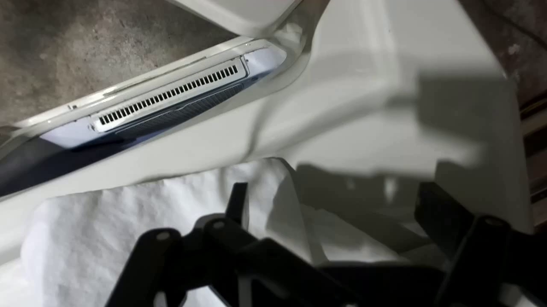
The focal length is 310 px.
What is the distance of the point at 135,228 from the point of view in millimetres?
202

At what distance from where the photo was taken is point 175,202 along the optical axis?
0.666ft

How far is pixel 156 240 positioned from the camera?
0.341 feet

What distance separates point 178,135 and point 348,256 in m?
0.156

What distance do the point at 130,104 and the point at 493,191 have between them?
23.73 inches

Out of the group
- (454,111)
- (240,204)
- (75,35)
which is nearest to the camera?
(240,204)

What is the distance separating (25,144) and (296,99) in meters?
0.576

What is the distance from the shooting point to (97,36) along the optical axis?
0.992 m

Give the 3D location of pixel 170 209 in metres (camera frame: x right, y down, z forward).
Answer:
(-0.068, 0.035, 0.204)

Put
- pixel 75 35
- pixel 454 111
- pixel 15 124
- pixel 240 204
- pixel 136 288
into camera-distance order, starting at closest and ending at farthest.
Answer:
pixel 136 288, pixel 240 204, pixel 454 111, pixel 15 124, pixel 75 35

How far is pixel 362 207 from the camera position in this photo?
23.6 cm

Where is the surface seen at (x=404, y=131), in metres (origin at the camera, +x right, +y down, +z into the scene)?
(0.095, -0.017, 0.231)

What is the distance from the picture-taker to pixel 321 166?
0.754ft

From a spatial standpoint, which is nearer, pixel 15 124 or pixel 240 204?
pixel 240 204

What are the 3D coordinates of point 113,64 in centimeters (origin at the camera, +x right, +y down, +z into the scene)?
(-52.2, -29.5, 101.6)

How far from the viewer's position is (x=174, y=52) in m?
1.030

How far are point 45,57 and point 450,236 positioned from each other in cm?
121.0

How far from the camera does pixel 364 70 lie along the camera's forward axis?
0.817ft

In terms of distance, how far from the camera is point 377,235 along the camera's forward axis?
24.2 centimetres

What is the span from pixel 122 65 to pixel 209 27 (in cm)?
30.9

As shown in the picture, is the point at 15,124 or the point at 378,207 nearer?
the point at 378,207

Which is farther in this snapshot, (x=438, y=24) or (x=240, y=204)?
(x=438, y=24)

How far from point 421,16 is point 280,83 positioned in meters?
0.116
